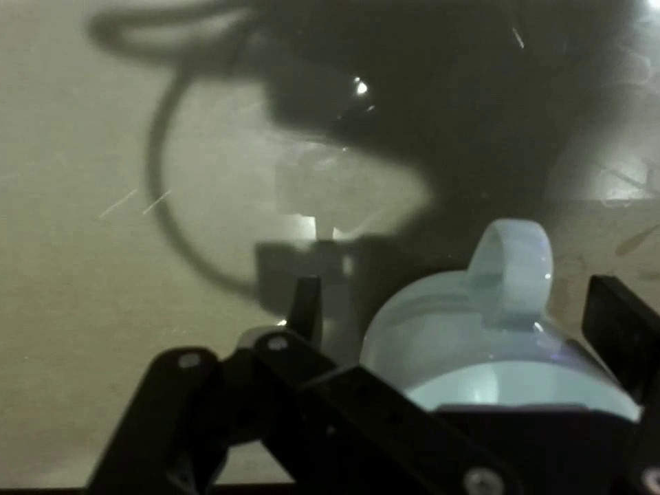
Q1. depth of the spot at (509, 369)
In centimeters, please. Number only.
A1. 13.2

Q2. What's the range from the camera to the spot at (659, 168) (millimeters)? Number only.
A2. 178

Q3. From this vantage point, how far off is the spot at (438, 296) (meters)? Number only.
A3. 0.174

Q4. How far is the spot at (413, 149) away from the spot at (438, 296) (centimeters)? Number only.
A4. 5.3

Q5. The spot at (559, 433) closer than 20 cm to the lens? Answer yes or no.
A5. yes

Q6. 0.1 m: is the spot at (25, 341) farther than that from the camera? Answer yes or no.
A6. yes

